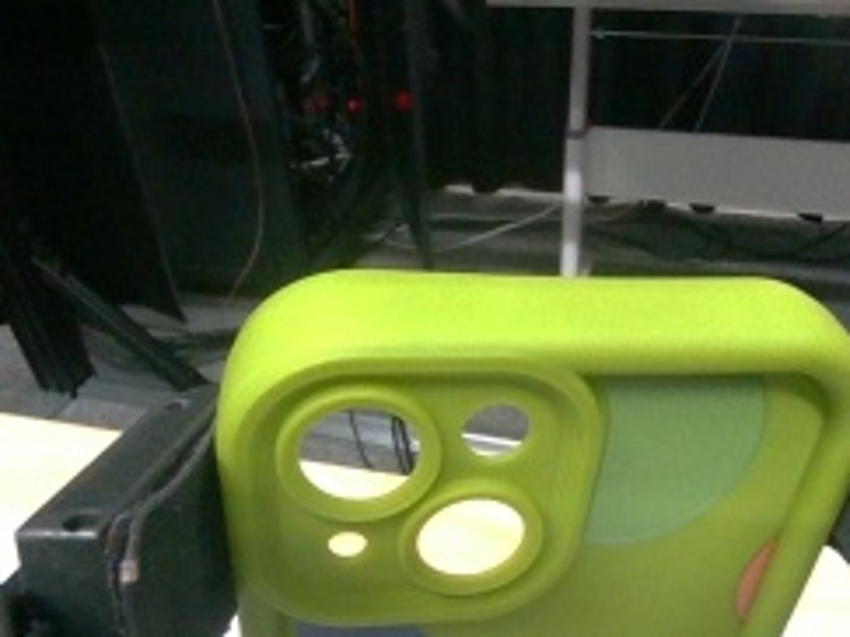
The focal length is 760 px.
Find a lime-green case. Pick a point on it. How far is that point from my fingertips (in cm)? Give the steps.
Where the fingertips would meet: at (527, 427), depth ≈ 11.2 cm
Lime-green case: at (515, 610), depth ≈ 9.1 cm
Ahead = object depth − fingertip depth = 9.1 − 11.2 = -2.1 cm
Right of the fingertips ≈ -0.3 cm
Down from the fingertips ≈ 2.1 cm
Straight-line distance = √(ahead² + right² + down²) = √((-2.1)² + (-0.3)² + 2.1²) = 3.0 cm
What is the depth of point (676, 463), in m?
0.083
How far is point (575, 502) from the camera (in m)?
0.082
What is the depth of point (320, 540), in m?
0.082
